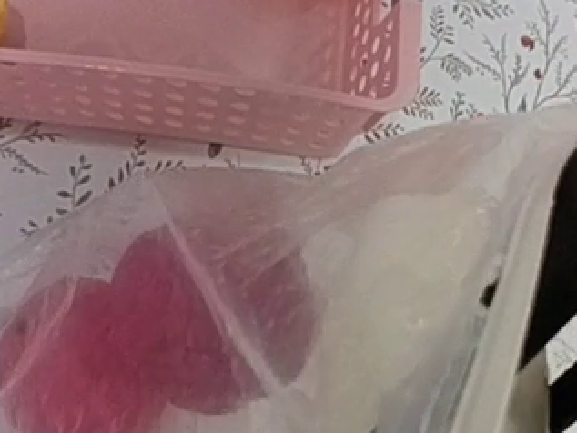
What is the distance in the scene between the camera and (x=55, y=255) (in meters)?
0.278

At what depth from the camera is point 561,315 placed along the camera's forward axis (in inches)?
3.64

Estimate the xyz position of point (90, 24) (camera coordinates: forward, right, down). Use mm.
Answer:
(328, -113, -107)

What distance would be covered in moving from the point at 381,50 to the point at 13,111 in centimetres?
18.7

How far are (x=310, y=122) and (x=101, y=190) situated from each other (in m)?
0.113

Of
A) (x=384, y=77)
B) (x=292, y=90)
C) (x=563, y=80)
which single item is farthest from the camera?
(x=563, y=80)

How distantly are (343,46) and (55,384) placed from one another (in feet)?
0.779

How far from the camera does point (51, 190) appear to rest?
0.302 m

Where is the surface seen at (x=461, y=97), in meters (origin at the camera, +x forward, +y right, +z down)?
(0.368, 0.105, -0.075)

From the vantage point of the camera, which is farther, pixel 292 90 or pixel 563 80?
pixel 563 80

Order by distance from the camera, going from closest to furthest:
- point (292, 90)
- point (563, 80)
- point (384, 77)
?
point (292, 90) → point (384, 77) → point (563, 80)

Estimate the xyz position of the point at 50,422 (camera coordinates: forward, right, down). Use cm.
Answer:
(24.9, -10.7, 8.7)

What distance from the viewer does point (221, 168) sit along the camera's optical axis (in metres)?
0.317

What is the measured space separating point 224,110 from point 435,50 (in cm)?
16.6

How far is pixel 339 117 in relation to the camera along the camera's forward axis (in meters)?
0.273

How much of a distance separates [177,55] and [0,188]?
4.63 inches

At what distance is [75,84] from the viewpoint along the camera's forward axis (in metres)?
0.258

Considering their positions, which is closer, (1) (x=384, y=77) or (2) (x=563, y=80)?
(1) (x=384, y=77)

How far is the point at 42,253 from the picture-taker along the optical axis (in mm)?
283

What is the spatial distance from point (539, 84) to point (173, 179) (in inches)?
9.81

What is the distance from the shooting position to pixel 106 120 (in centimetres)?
30.4

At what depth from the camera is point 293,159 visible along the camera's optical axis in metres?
0.333
